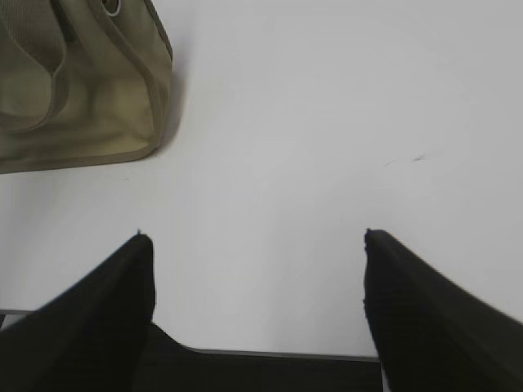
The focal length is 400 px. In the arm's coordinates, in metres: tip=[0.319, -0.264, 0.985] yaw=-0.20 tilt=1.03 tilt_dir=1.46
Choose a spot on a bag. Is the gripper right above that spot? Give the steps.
Bag: pixel (86, 64)
Where the gripper would land: (297, 376)
Error right in the image ~ -0.169 m
Error up in the image ~ 0.250 m
Image right, in the arm's axes = (cos(yaw), sin(yaw)) = (cos(-0.20), sin(-0.20)) = (0.980, -0.199)
Image up, in the arm's axes = (-sin(yaw), cos(yaw)) = (0.199, 0.980)
Move = error right * image right + error up * image up = -0.169 * (0.980, -0.199) + 0.250 * (0.199, 0.980) = (-0.116, 0.279) m
New position = tip + move = (0.319, -0.264) + (-0.116, 0.279) = (0.203, 0.015) m
Distance to move = sqrt((-0.116)**2 + 0.279**2) = 0.302 m
Lined up (within 0.02 m)? 0.302 >= 0.02, so no
